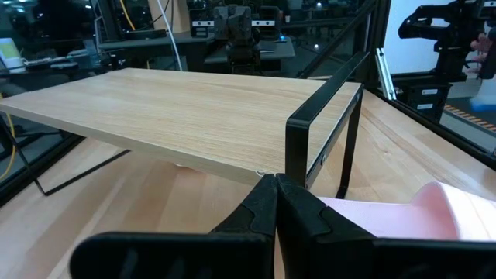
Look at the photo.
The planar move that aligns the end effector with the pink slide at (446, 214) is sixteen centimetres to the right and eight centimetres down.
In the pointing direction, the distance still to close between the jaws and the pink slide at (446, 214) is nine centimetres.
